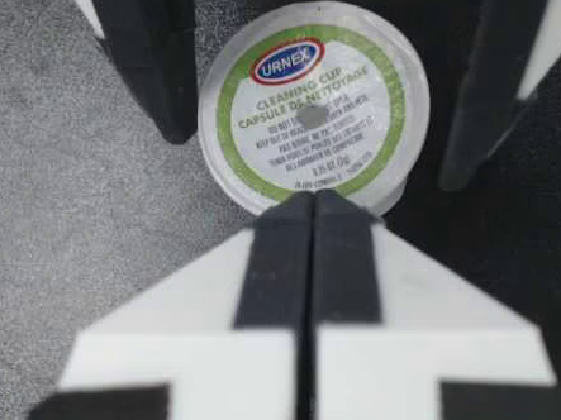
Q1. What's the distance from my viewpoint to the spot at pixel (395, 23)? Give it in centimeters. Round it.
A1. Approximately 21 cm

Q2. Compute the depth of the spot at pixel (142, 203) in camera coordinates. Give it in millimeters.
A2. Approximately 210 mm

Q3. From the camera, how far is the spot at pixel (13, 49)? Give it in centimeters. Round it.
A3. Approximately 23 cm

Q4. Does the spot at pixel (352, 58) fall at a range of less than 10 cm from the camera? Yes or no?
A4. No

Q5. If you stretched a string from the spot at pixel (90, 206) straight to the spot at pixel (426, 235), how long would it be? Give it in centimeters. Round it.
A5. Approximately 9 cm

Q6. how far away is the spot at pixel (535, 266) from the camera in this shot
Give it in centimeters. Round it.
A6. Approximately 19 cm

